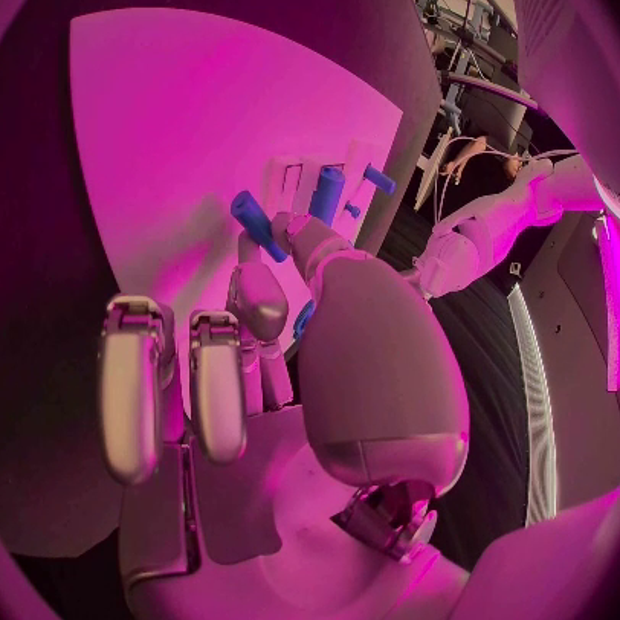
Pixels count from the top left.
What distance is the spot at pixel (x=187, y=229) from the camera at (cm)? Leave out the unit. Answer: 10.3
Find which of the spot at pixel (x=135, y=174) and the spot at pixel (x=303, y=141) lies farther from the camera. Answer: spot at pixel (x=303, y=141)
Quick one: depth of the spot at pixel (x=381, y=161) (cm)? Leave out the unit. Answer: 28.5
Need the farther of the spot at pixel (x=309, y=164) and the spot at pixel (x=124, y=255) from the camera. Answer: spot at pixel (x=309, y=164)
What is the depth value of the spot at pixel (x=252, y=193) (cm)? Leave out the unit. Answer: 12.9
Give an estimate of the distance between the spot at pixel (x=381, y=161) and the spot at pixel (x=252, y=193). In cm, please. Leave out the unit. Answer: 25.3
